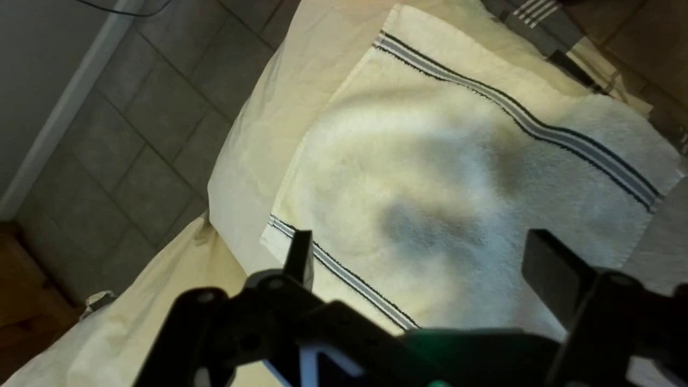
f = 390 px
camera to point (262, 114) distance pls
44.3 cm
how far is it point (510, 325) to point (324, 349)
33.0 cm
Give the depth of point (671, 95) relative to the camera.
107.3 cm
I'd like the distance from the camera to point (113, 116).
160.8 cm
Which is at less depth: point (53, 301) or point (324, 349)?
point (324, 349)
What distance is point (510, 325) from the camera at?
36.4 cm
